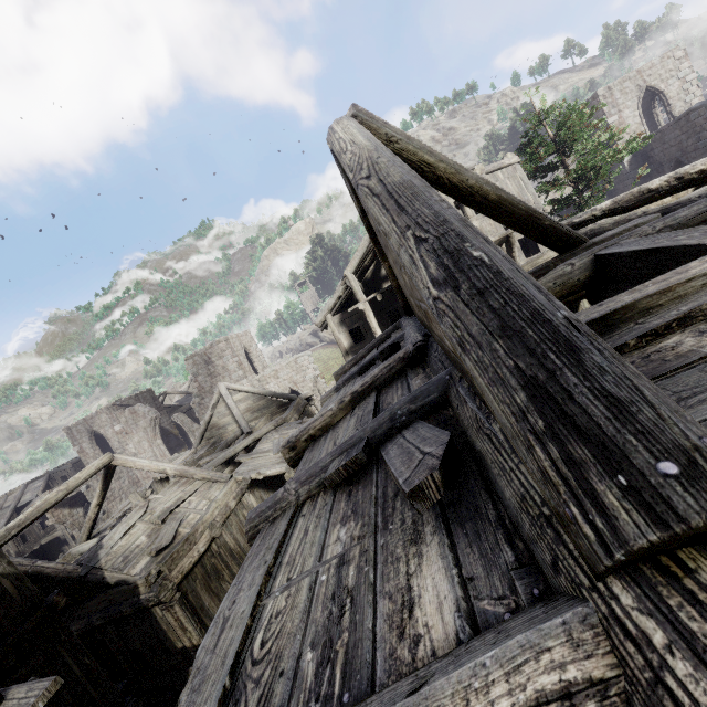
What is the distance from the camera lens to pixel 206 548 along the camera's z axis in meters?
11.6

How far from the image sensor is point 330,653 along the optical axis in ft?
4.87

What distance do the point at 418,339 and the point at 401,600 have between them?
3429mm

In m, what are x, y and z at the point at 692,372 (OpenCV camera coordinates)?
(1.69, 0.10, 1.77)

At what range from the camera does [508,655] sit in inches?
35.1

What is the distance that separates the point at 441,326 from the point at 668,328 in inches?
65.4

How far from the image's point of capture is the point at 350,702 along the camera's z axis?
1.24 metres

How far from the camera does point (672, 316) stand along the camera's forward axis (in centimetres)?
224

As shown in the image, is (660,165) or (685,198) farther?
(660,165)

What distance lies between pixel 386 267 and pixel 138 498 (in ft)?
51.3

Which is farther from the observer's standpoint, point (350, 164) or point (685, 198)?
point (685, 198)

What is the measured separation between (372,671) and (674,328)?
251cm

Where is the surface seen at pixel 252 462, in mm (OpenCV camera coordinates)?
(-4340, 4672, 15180)

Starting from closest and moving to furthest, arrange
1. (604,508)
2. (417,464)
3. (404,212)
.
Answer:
(604,508), (417,464), (404,212)

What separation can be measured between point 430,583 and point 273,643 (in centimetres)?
95

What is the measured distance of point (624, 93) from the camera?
25.2m

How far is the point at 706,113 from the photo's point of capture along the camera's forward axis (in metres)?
20.1

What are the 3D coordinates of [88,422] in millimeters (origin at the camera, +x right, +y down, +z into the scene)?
(-25190, 6573, 33656)

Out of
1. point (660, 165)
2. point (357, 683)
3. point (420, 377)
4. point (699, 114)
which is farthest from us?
point (660, 165)

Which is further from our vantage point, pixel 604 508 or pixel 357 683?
pixel 357 683

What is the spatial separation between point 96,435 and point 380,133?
4337cm

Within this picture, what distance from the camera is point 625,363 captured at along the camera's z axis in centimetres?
105

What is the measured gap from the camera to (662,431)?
33.4 inches
